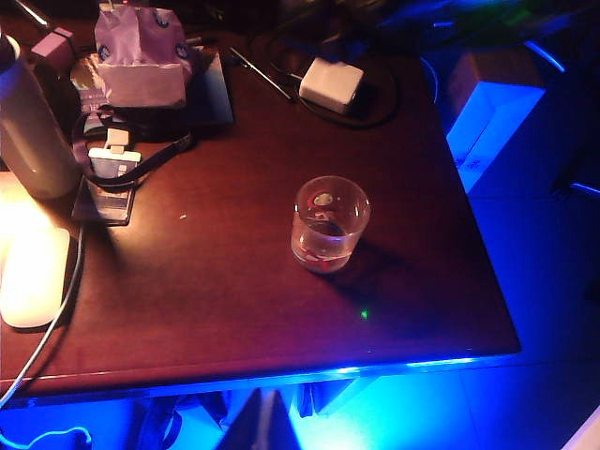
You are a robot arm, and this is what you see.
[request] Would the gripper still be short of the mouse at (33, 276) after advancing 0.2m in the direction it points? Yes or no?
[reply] Yes
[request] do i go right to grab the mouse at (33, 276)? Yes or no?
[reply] No
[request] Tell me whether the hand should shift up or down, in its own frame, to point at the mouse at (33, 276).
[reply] Down
